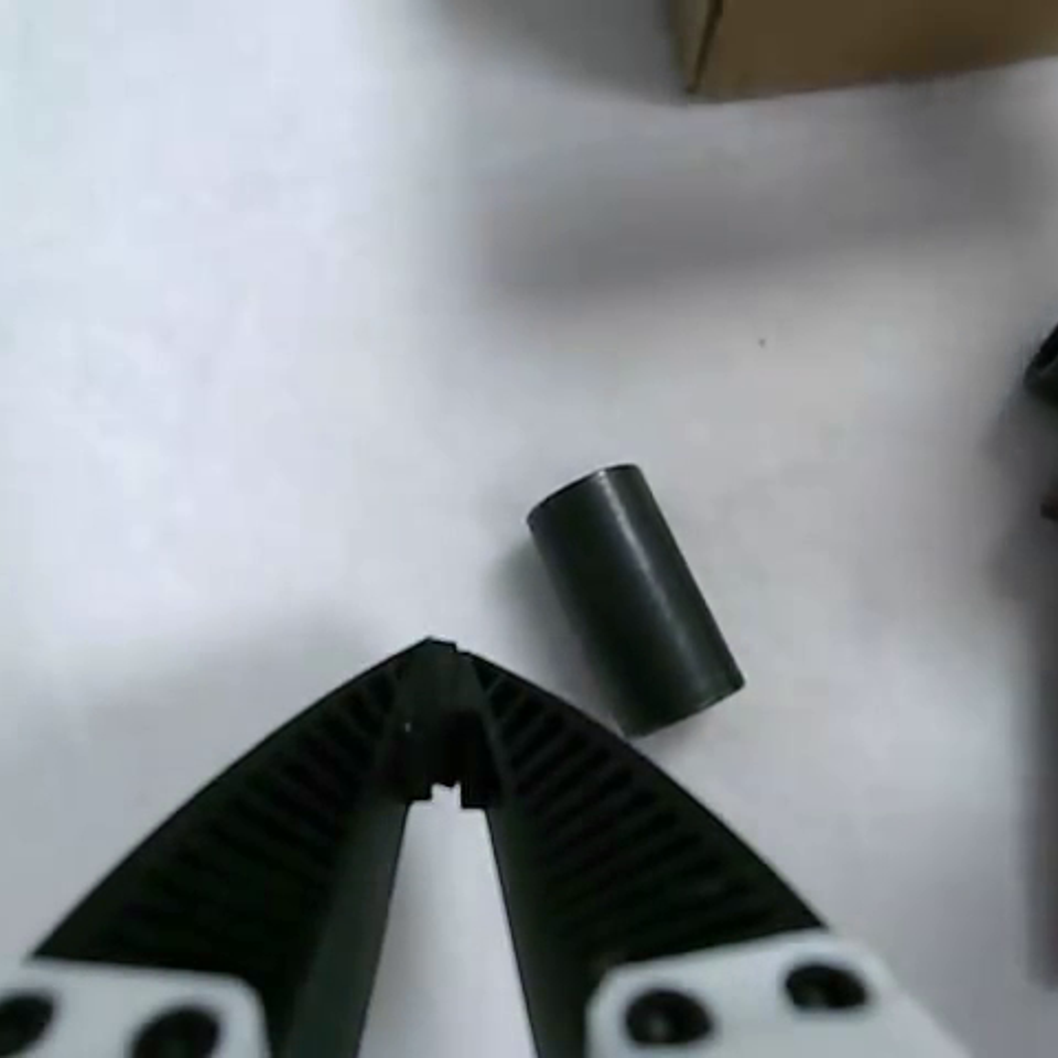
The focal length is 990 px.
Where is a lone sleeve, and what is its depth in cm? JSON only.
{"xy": [635, 596], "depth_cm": 13.4}
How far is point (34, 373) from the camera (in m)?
0.16
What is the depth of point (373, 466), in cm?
15.4
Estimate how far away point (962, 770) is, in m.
0.14
